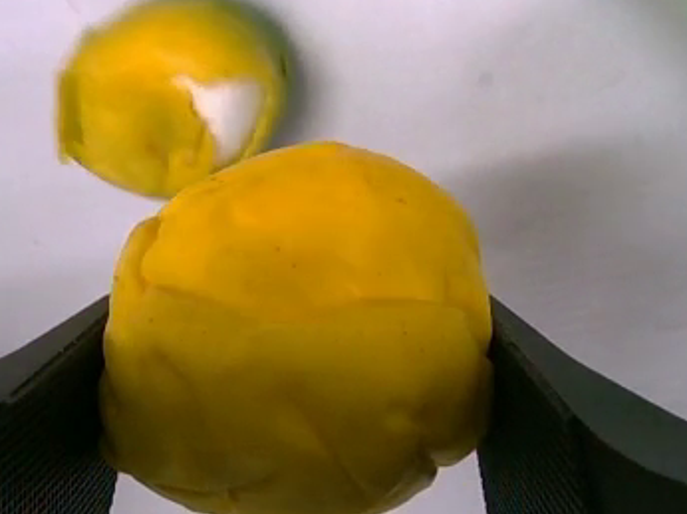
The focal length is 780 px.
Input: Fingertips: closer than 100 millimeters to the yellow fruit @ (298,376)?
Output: Yes
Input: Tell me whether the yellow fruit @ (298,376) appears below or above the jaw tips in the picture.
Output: Below
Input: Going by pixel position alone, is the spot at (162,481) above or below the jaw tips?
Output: Below
